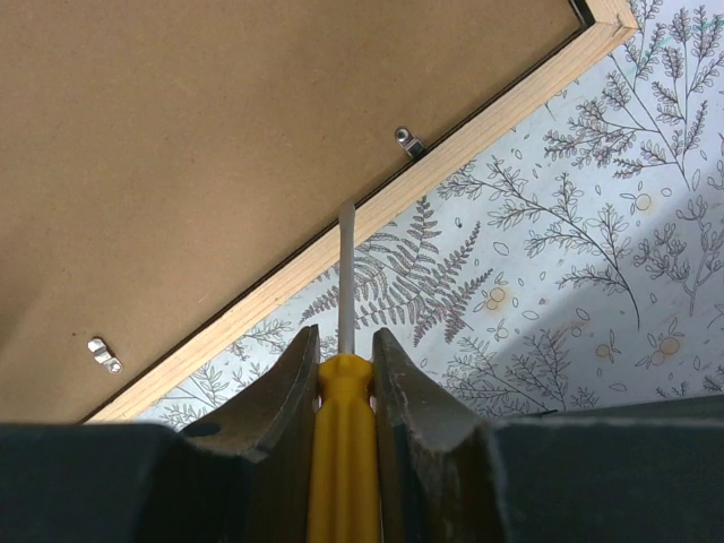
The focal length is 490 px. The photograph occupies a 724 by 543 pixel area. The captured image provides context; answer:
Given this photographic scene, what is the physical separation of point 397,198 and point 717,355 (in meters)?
0.23

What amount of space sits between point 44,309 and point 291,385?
21.0 cm

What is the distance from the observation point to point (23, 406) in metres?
0.26

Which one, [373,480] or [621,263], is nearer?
[373,480]

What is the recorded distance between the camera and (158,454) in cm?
3.2

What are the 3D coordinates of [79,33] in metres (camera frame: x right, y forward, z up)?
(-0.124, 0.210, 0.105)

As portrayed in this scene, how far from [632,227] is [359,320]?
0.528 feet

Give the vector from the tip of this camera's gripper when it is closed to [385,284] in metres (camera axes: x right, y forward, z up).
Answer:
(0.018, 0.121, 0.013)

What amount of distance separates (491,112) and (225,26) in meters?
0.13

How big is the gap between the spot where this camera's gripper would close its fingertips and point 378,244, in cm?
12.0

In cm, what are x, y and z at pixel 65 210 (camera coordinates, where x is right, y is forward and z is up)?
(-14.3, 23.0, 2.9)

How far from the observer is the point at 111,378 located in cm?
25.8

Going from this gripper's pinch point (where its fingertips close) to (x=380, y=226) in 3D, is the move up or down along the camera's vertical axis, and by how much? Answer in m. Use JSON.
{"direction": "up", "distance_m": 0.042}

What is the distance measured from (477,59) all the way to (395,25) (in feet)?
0.14

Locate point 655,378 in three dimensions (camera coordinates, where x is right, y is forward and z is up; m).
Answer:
(0.182, 0.305, -0.066)

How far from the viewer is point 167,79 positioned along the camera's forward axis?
8.65 inches

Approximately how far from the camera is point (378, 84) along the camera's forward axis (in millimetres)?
231

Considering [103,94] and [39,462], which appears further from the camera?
[103,94]

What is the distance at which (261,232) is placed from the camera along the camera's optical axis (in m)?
0.24

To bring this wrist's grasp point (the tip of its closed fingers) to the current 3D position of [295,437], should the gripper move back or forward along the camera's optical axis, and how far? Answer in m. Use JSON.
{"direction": "back", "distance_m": 0.074}

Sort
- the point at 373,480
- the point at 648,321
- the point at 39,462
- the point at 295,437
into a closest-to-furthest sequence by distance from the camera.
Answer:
the point at 39,462 → the point at 295,437 → the point at 373,480 → the point at 648,321

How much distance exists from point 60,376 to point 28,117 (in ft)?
0.43

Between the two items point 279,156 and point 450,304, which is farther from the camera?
point 450,304

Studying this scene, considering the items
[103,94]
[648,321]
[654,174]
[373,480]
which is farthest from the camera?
[648,321]

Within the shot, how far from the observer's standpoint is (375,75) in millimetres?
230

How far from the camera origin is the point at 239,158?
0.23 m

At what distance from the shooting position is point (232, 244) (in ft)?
0.80
